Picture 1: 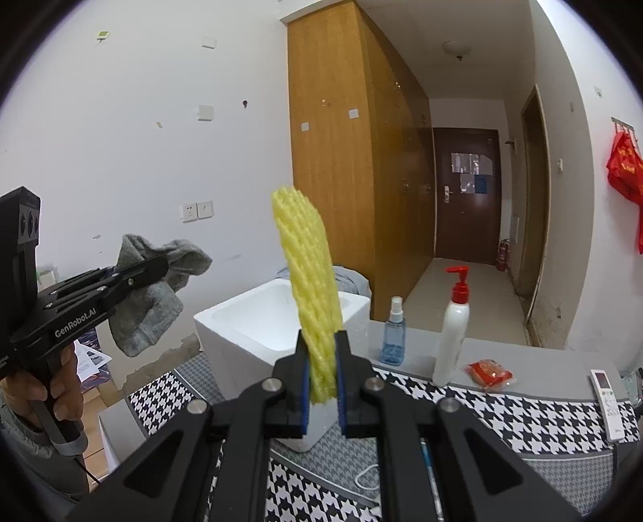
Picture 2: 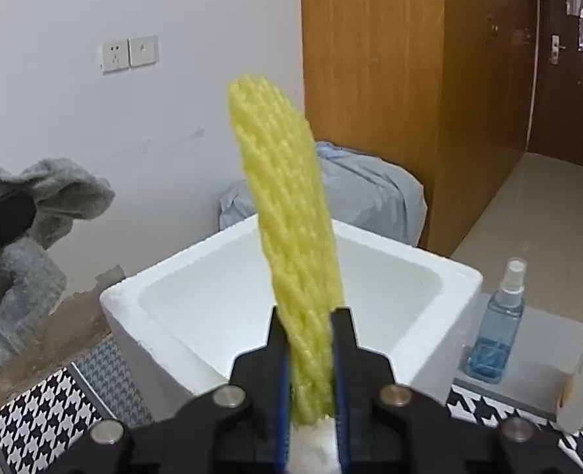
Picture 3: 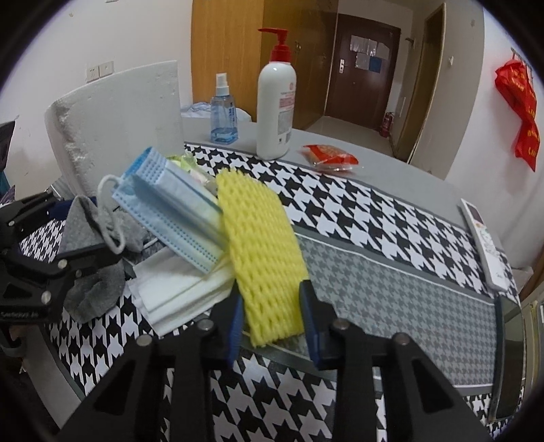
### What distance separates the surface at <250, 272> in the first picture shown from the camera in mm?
The distance from the camera to the surface at <250, 272> in the first picture shown is 1444 mm.

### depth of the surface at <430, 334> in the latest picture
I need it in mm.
The depth of the surface at <430, 334> in the latest picture is 124 mm.

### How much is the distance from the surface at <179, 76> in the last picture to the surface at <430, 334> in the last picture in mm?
In the real scene, the surface at <179, 76> in the last picture and the surface at <430, 334> in the last picture are separated by 1751 mm, point to point.

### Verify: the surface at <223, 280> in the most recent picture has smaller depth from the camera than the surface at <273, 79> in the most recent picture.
yes

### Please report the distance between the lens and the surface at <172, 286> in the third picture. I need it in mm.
The scene depth at the surface at <172, 286> in the third picture is 129 mm.

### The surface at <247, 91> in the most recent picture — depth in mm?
The surface at <247, 91> in the most recent picture has a depth from the camera of 1162 mm.

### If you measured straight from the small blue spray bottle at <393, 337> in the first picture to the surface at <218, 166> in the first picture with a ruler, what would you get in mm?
In the real scene, the small blue spray bottle at <393, 337> in the first picture and the surface at <218, 166> in the first picture are separated by 1198 mm, point to point.

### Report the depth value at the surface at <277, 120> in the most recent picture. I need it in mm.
The photo places the surface at <277, 120> in the most recent picture at a depth of 252 mm.

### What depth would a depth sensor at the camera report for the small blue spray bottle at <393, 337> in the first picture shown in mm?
The z-distance from the camera to the small blue spray bottle at <393, 337> in the first picture shown is 410 mm.

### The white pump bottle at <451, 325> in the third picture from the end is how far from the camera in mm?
From where the picture was taken, the white pump bottle at <451, 325> in the third picture from the end is about 317 mm away.

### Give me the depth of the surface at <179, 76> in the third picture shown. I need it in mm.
The surface at <179, 76> in the third picture shown is at a depth of 1088 mm.

